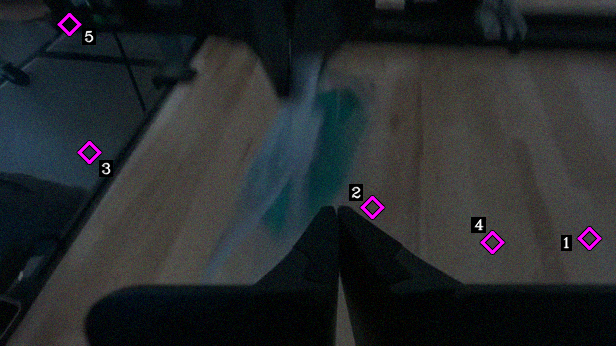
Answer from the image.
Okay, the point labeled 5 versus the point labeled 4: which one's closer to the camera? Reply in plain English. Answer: I'd say the point labeled 4.
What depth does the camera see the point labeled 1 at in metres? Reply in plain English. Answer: 0.254 m from the camera.
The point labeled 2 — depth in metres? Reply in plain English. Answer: Depth: 0.286 m.
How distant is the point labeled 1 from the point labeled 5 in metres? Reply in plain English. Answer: Just about 0.736 m.
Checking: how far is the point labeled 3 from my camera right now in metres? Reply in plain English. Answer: Roughly 1.429 m.
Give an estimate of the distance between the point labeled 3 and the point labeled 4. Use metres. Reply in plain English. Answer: About 1.658 m apart.
